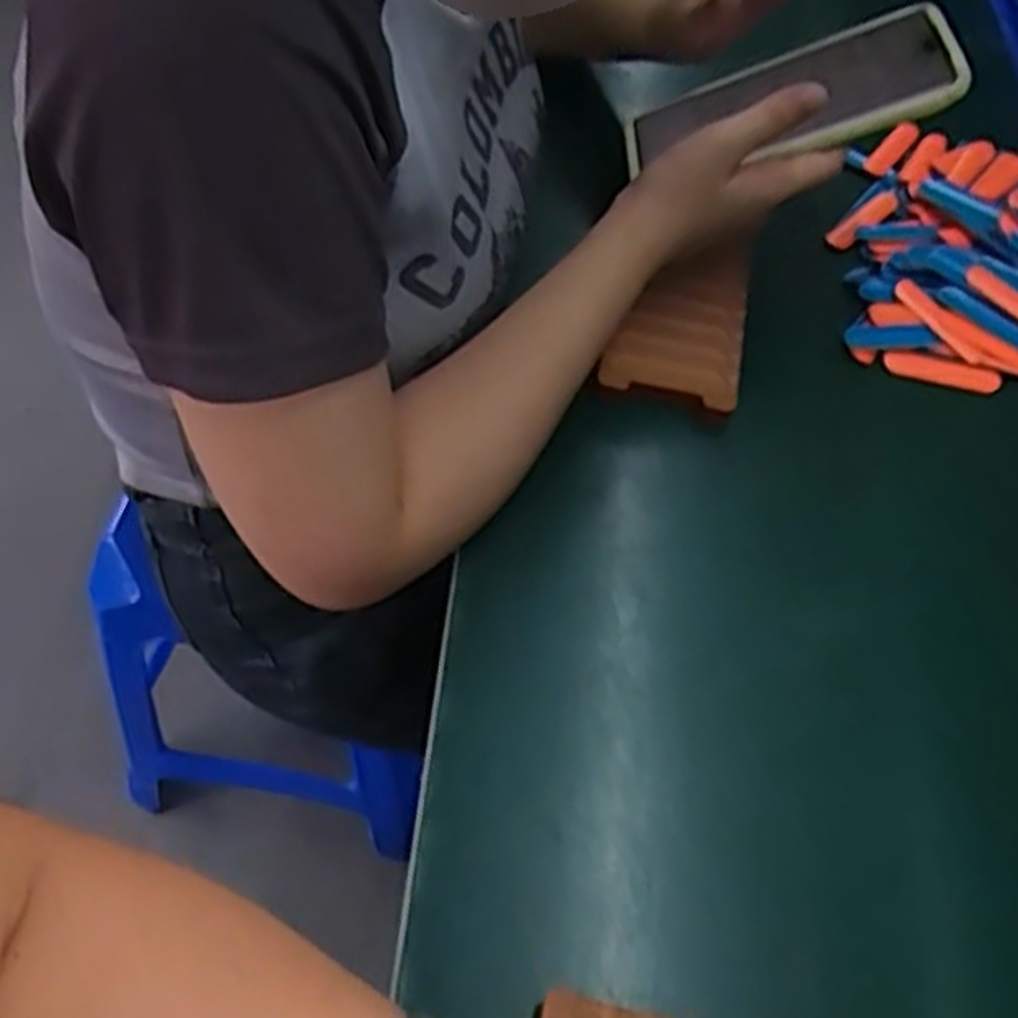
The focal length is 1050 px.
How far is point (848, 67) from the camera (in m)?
0.547
